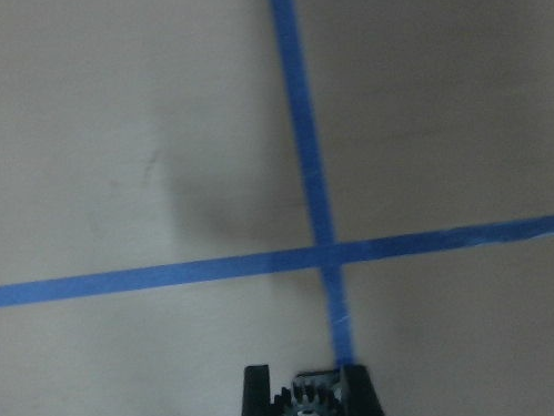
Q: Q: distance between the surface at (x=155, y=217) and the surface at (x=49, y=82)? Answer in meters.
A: Around 0.073 m.
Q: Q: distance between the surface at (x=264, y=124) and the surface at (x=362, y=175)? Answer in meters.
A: Around 0.047 m.
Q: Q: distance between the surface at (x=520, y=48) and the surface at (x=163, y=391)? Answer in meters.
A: Around 0.215 m.
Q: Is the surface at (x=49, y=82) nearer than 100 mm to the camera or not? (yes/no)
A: No.
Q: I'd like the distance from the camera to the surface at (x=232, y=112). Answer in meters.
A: Around 0.219 m.
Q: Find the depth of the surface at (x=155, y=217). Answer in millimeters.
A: Around 223 mm.
